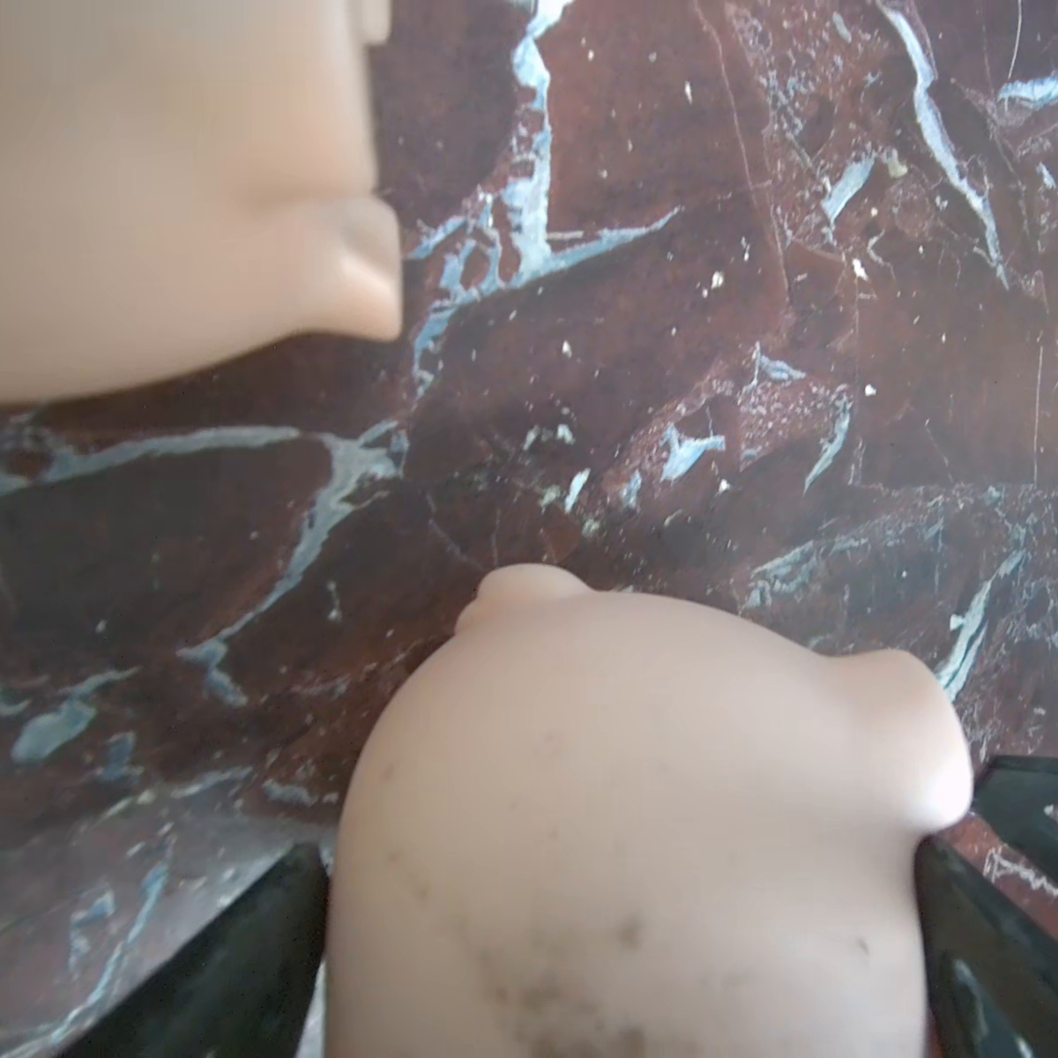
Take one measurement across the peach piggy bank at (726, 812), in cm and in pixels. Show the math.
Actual span ≈ 8.9 cm
Edge pixels: (345, 812), (964, 812)
Span in pixels = 964 − 345 = 619 px
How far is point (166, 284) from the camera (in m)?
0.064
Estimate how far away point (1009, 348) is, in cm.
26.1
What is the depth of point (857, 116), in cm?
21.2
